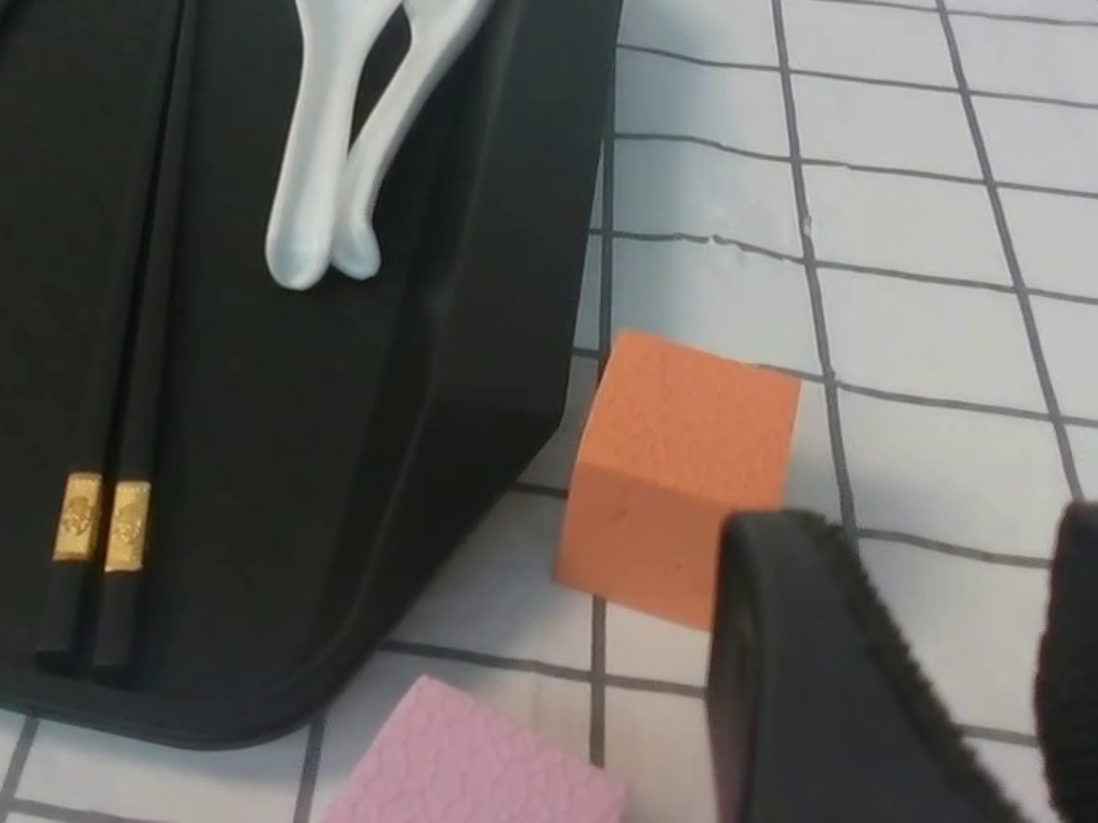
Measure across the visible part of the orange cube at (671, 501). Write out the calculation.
True size ≈ 5.0 cm
Endpoints: (640, 610), (714, 356)
Size in pixels = √((714 − 640)² + (610 − 356)²) = 265 px
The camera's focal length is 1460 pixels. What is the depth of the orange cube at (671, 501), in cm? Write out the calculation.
Distance = focal length × true size / size in pixels = 1460 × 5.0 / 265 = 27.5 cm
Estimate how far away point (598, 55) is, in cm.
37.2
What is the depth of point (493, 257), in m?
0.312
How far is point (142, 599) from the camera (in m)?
0.278
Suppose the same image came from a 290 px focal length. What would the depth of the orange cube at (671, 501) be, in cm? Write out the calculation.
Distance = focal length × true size / size in pixels = 290 × 5.0 / 265 = 5.5 cm
